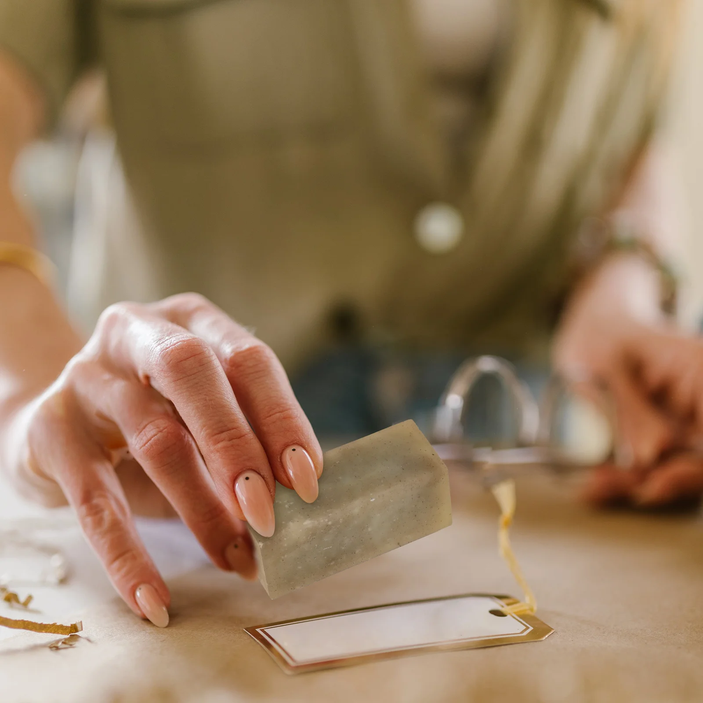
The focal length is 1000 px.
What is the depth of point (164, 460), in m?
0.263
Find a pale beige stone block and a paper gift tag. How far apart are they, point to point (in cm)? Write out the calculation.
Pale beige stone block: pixel (356, 509), depth ≈ 24.9 cm
Paper gift tag: pixel (397, 632), depth ≈ 25.1 cm
Difference in the image plane ≈ 3.3 cm
Depth difference = 25.1 − 24.9 = 0.2 cm
Distance = √(difference in the image plane² + depth difference²) = √(3.3² + 0.2²) = 3.3 cm
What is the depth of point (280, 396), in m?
0.258
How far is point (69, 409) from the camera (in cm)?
27.6
